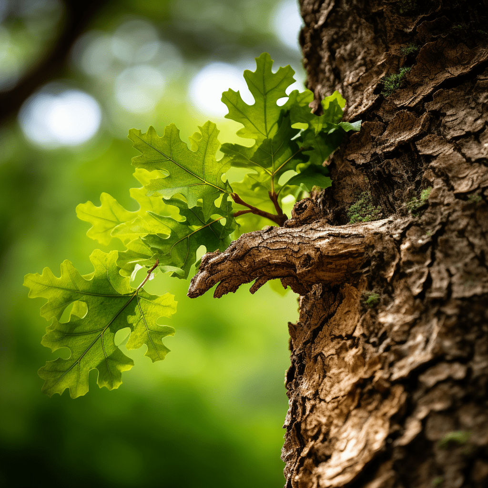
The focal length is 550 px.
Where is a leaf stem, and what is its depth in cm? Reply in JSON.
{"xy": [259, 211], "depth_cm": 42.5}
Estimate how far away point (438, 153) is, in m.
0.365
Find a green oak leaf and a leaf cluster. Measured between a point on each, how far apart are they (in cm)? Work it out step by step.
Green oak leaf: at (97, 322), depth ≈ 41.3 cm
Leaf cluster: at (183, 221), depth ≈ 41.2 cm
Offset in the image plane ≈ 9.9 cm
Depth offset = 41.3 - 41.2 = 0.1 cm
Straight-line distance = √(offset in the image plane² + depth offset²) = √(9.9² + 0.1²) = 9.9 cm
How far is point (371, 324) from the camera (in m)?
0.342
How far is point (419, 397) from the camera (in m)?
0.304
